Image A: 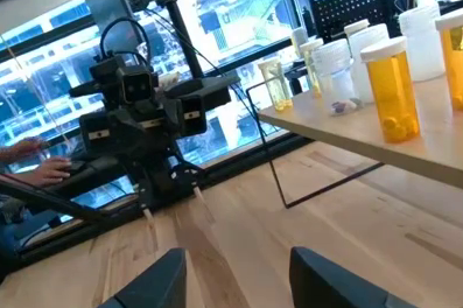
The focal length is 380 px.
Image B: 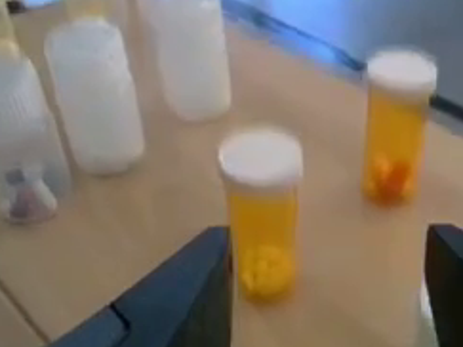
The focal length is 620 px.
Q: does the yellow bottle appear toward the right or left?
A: right
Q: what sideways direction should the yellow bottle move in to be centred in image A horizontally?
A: left
